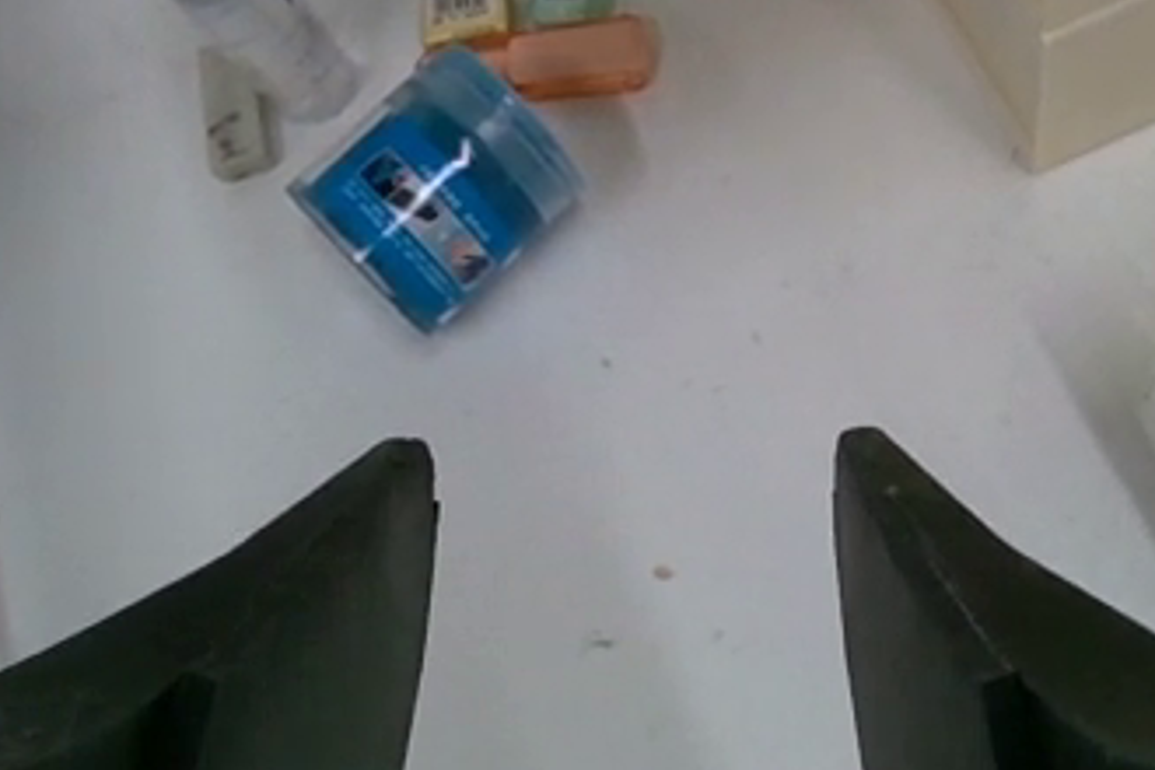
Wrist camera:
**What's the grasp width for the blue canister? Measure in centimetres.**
6.9

